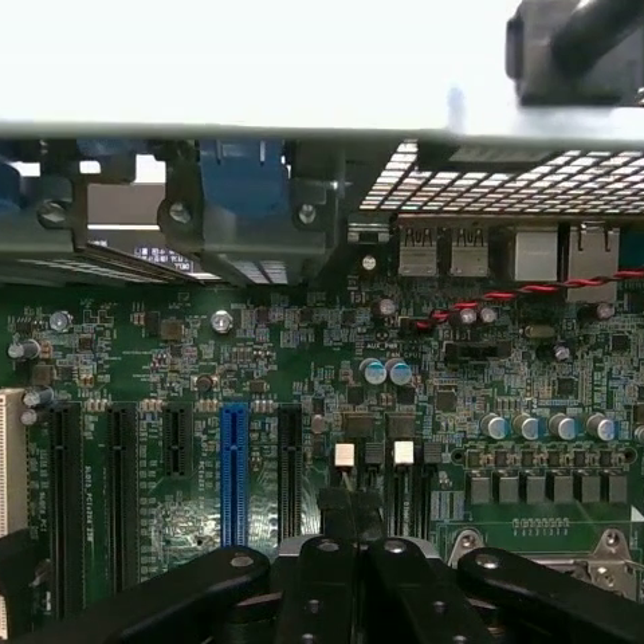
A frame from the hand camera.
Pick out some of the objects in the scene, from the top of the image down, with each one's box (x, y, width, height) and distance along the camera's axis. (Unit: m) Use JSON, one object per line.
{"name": "blue plastic latch", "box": [199, 140, 91, 79], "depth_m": 0.073}
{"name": "silver cylindrical capacitor", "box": [7, 339, 35, 22], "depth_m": 0.185}
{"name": "silver cylindrical capacitor", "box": [360, 358, 28, 27], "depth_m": 0.188}
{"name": "blue expansion slot", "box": [220, 402, 28, 144], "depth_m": 0.187}
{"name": "black memory slot", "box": [47, 402, 39, 217], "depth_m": 0.189}
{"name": "black expansion slot", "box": [107, 402, 33, 191], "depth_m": 0.189}
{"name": "black memory slot", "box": [278, 404, 25, 137], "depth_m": 0.189}
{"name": "silver cylindrical capacitor", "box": [549, 413, 28, 28], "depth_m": 0.191}
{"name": "silver cylindrical capacitor", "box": [480, 413, 28, 27], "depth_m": 0.189}
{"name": "silver cylindrical capacitor", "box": [513, 413, 26, 27], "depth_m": 0.191}
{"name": "silver cylindrical capacitor", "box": [586, 413, 30, 28], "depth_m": 0.192}

